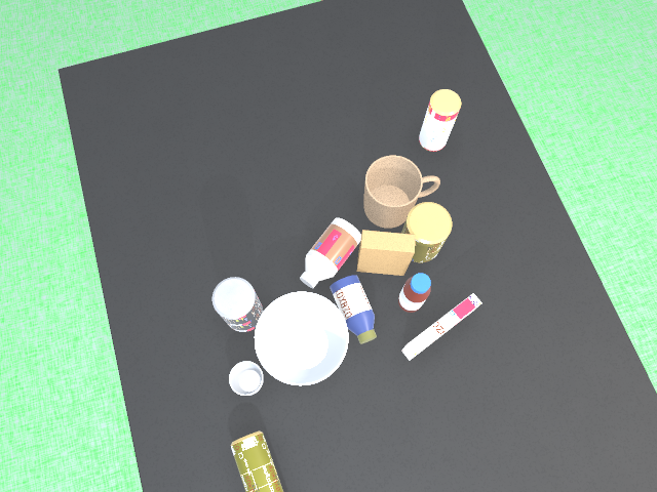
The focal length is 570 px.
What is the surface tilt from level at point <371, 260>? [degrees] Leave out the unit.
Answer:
90
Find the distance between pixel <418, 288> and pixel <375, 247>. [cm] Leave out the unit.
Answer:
9.1
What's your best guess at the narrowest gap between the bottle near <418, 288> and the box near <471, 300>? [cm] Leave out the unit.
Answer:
3.7
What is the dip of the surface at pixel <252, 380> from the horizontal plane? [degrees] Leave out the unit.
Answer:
0
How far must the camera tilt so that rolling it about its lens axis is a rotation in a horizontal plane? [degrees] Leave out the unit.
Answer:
19
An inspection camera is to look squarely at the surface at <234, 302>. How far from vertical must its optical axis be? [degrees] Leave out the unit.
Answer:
0
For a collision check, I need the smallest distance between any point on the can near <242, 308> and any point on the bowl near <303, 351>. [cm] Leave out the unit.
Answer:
0.9
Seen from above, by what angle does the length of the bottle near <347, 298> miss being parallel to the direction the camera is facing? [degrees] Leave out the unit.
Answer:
22
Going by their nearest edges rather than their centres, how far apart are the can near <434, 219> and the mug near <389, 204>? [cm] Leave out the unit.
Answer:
0.8
